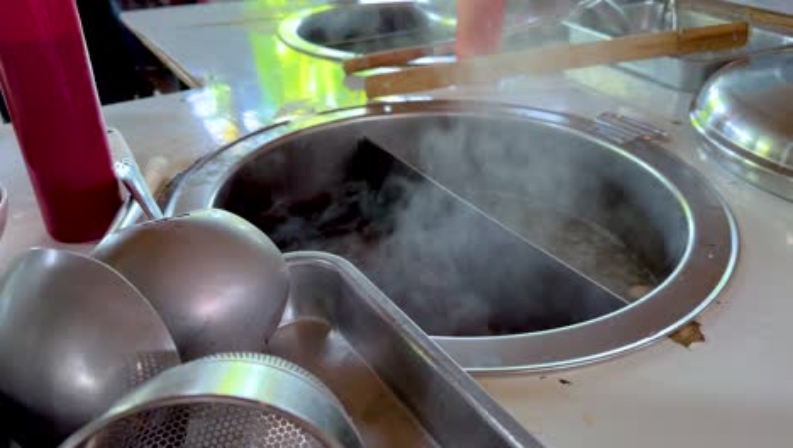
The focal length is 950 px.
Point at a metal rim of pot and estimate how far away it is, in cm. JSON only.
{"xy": [561, 340], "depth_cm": 70.0}
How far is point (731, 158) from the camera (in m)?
0.904
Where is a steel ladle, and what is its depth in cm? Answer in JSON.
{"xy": [202, 275], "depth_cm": 64.5}
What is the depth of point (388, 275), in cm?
101.0
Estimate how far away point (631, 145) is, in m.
0.969
